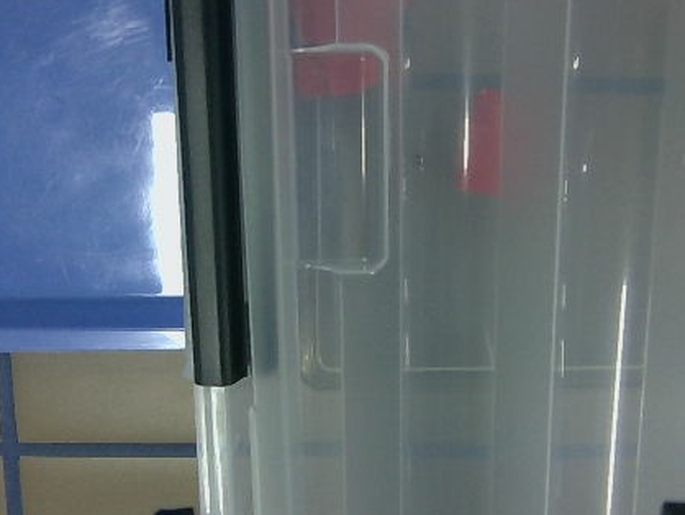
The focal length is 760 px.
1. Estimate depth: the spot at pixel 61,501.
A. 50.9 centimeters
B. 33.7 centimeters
A
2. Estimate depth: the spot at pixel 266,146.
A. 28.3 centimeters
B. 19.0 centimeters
A
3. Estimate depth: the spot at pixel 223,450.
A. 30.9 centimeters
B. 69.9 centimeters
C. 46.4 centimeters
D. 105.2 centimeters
A
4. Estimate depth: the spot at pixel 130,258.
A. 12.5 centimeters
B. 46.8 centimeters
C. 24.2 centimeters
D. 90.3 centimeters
B
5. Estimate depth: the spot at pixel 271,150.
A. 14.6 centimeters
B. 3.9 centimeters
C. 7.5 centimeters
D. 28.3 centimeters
D
